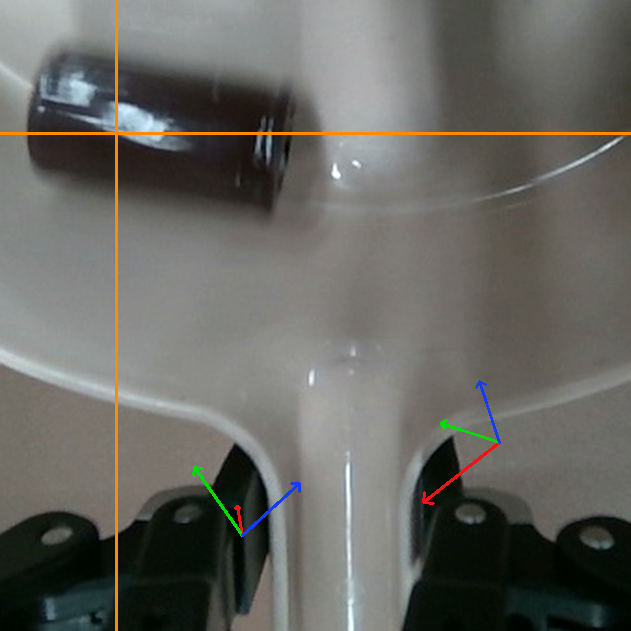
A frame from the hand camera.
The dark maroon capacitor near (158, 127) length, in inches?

2.3

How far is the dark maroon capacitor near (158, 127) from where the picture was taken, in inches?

6.6

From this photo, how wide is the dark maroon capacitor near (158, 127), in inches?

1.2

